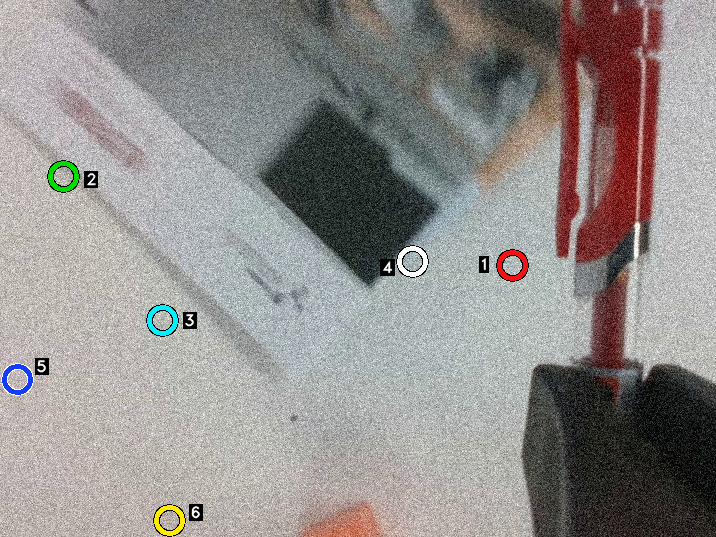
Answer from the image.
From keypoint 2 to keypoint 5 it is 113 mm.
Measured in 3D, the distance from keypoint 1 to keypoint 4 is 49 mm.
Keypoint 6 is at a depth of 345 mm.
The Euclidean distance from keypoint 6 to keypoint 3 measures 101 mm.
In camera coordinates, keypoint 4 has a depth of 337 mm.
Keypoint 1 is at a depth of 332 mm.
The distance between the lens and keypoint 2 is 373 mm.
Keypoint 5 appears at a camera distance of 367 mm.
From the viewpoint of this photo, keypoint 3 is 357 mm away.
